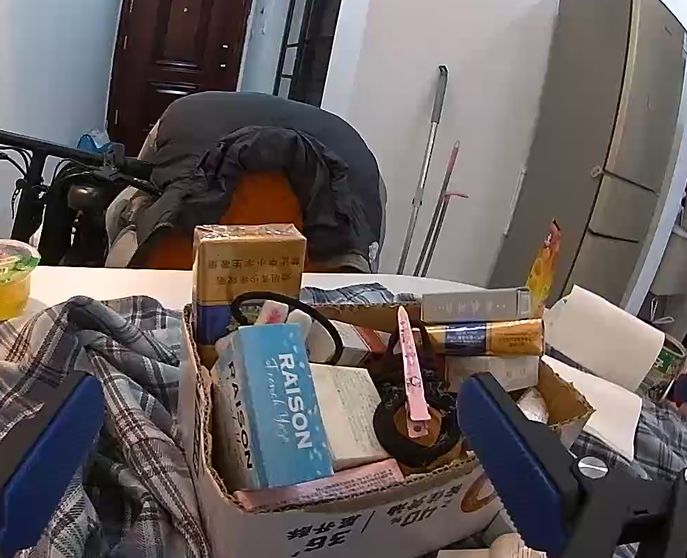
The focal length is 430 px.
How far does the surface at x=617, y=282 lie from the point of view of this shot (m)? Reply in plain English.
The camera is 1.77 meters from the surface at x=617, y=282.
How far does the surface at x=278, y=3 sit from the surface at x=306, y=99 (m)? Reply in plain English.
My estimate is 1.14 meters.
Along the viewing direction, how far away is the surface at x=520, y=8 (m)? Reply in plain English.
1.48 meters.
